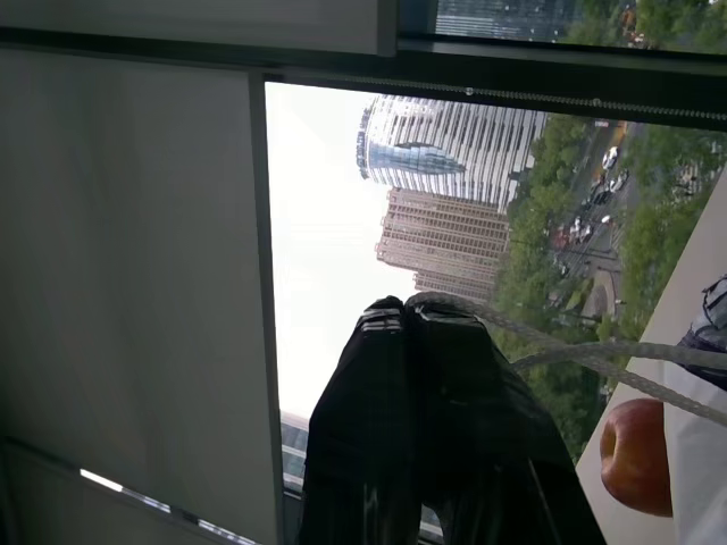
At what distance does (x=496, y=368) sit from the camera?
6.8 centimetres

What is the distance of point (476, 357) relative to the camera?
7.0 centimetres

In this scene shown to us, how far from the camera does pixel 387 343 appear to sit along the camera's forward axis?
0.07 meters

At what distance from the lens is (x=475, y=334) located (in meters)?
0.07

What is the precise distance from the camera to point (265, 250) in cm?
75.2

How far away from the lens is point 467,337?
74mm

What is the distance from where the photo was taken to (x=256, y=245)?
744mm
